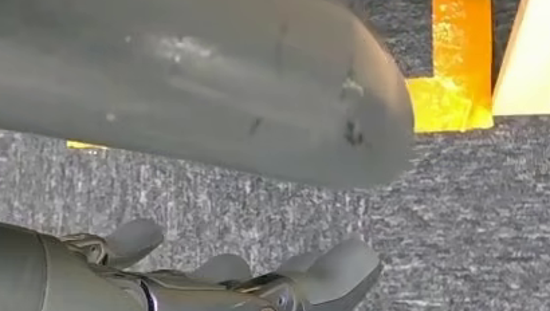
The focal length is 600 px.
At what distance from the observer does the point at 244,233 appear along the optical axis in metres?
0.657

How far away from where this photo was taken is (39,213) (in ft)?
2.373

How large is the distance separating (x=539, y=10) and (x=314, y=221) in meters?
0.360

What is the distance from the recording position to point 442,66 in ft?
2.005

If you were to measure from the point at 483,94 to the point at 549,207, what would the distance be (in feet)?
0.390

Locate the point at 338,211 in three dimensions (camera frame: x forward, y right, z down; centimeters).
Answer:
(63.1, 6.3, 5.6)

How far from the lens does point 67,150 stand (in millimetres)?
728

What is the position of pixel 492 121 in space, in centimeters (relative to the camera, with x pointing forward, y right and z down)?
(59.5, 20.8, -3.4)

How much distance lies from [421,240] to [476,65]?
0.180 m

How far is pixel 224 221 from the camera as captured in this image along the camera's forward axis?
66.4cm

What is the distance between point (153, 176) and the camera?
69.2cm

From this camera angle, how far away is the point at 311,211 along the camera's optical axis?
2.096 feet

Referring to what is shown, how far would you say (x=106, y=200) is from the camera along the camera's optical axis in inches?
27.70

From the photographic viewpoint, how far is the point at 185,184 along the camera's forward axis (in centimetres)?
68.1

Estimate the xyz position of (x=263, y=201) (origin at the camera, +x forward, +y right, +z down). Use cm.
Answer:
(65.4, -1.4, 4.9)
